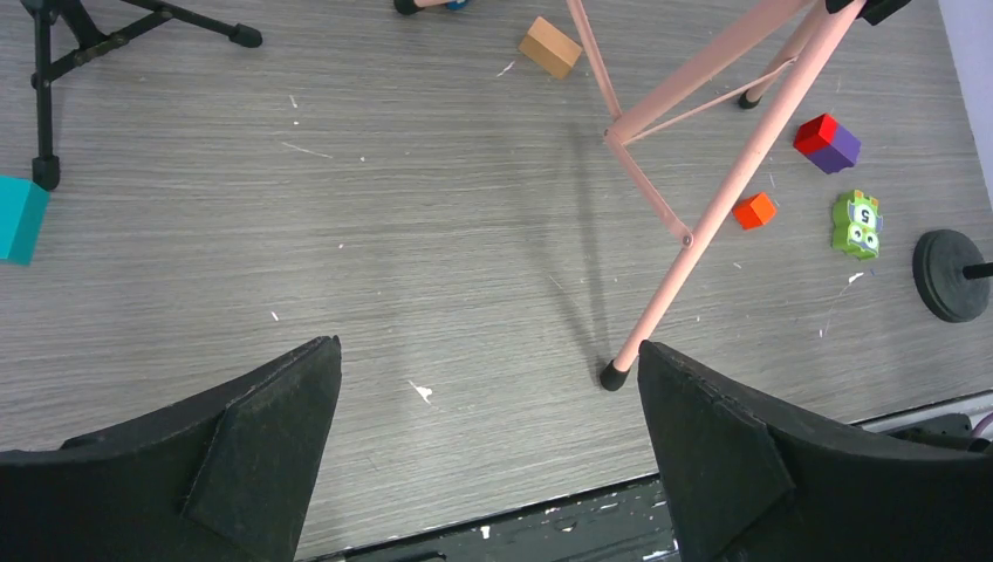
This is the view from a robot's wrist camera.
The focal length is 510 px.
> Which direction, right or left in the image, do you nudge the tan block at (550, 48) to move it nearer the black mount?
left
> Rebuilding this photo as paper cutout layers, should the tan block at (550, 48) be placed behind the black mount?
yes
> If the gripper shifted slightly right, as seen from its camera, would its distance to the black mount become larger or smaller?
larger
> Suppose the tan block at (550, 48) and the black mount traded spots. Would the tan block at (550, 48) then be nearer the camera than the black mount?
yes
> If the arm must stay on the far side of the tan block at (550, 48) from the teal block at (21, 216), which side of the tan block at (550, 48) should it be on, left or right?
right
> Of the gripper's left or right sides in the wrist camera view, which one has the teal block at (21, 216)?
left
